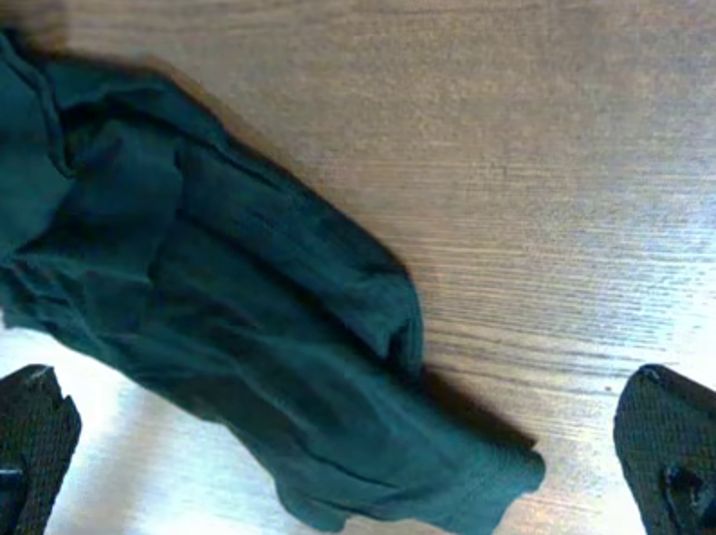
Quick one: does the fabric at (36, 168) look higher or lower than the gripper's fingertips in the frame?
Higher.
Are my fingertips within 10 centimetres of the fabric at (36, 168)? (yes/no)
No.
